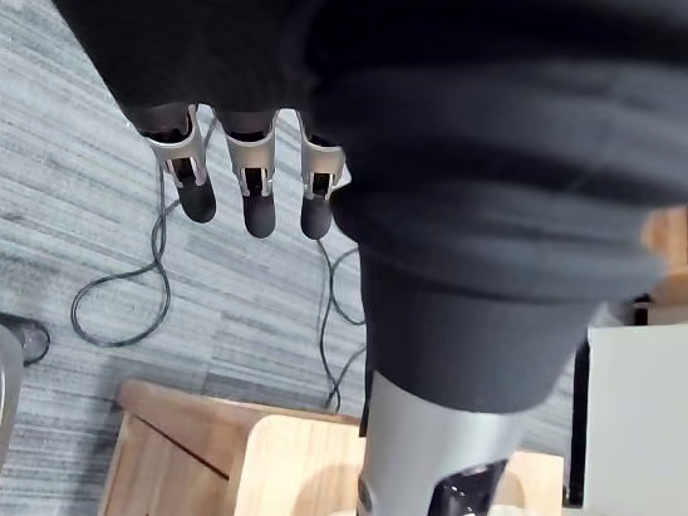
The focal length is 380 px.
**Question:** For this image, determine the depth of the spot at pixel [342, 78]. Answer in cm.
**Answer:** 5.2cm

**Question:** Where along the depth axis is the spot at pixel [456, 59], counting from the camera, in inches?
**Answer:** 1.8in

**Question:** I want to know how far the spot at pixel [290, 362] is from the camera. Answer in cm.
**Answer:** 70.9cm

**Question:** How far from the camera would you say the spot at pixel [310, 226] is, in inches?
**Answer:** 7.5in

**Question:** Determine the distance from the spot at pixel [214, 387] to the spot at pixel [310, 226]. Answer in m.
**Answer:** 0.530m

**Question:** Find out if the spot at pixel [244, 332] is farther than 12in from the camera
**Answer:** yes

